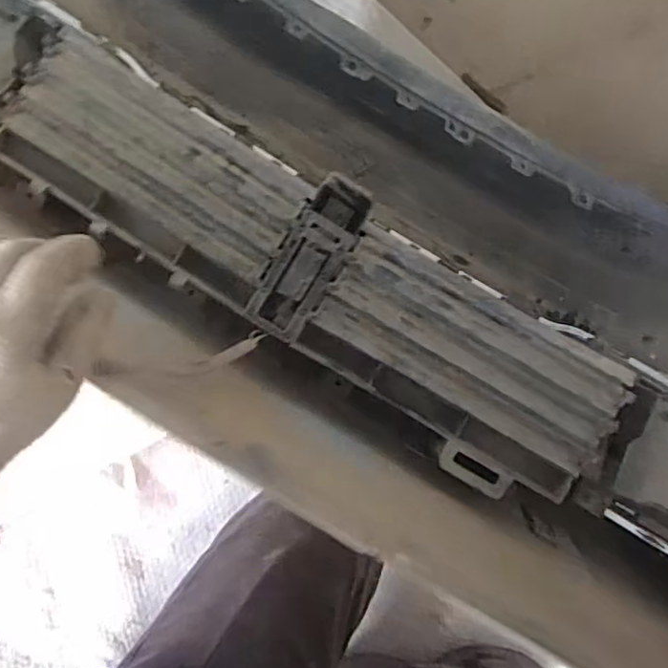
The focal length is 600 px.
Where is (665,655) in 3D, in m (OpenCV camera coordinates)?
(0.293, 0.282, 0.580)

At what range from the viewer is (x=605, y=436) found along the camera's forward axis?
0.602m

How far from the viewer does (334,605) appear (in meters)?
0.584

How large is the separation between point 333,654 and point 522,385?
30.3 cm

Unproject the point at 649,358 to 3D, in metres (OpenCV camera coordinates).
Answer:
(0.388, 0.027, 0.766)

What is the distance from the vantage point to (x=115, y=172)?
0.563 meters

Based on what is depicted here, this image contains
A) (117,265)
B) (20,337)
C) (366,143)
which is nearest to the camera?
(20,337)

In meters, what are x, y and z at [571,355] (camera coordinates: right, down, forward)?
(0.227, 0.018, 0.590)

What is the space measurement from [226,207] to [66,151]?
0.168 meters

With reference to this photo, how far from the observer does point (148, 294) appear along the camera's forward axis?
2.182ft

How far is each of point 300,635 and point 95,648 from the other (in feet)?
1.229

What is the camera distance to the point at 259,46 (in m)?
0.694

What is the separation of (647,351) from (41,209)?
0.737 m

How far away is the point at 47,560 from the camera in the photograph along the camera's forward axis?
755 mm

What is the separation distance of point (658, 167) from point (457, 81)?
0.300 meters

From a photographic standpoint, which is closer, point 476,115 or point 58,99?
point 58,99

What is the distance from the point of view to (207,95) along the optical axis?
2.382 feet

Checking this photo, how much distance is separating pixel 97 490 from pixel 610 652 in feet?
1.877

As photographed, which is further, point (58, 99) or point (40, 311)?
point (58, 99)

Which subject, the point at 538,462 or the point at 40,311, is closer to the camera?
the point at 40,311

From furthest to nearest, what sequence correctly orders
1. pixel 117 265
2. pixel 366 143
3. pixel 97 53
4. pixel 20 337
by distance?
1. pixel 366 143
2. pixel 117 265
3. pixel 97 53
4. pixel 20 337

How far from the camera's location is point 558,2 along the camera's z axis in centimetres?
74.8

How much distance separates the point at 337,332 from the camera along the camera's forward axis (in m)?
0.584
